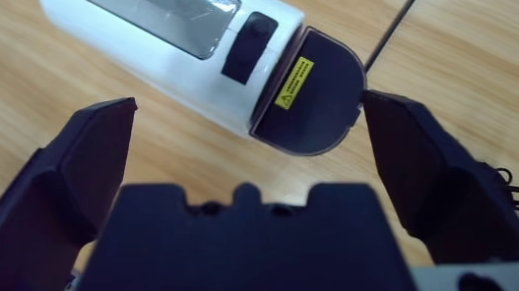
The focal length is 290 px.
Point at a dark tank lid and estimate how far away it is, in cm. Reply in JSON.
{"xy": [309, 99], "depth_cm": 24.1}
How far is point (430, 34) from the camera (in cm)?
40.8
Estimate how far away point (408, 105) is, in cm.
9.4
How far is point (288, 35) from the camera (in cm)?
19.6
